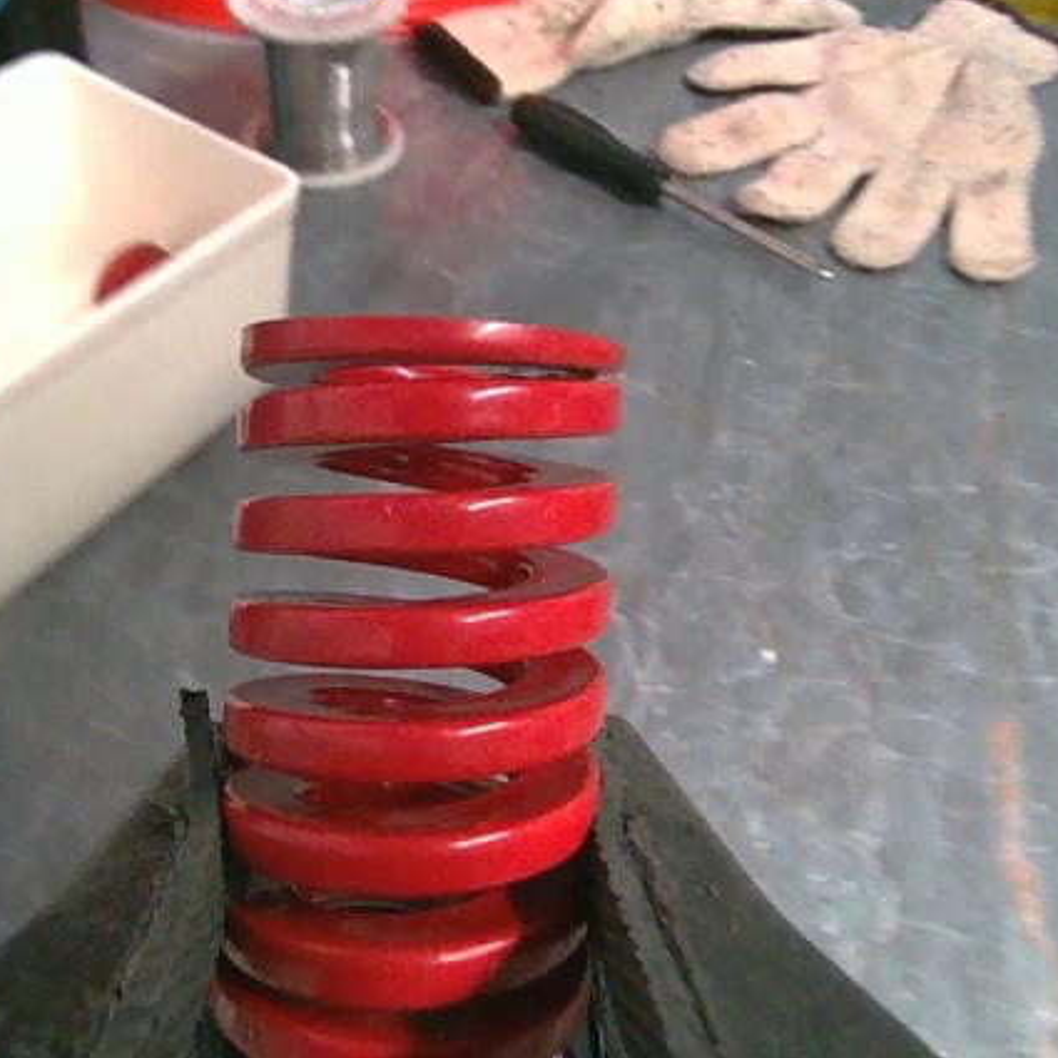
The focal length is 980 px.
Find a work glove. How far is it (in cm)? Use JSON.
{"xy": [919, 113], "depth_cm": 43.7}
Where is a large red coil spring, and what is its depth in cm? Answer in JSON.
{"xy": [411, 817], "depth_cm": 7.7}
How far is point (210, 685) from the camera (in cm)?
24.4
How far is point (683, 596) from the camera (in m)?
0.266
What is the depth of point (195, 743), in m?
0.088
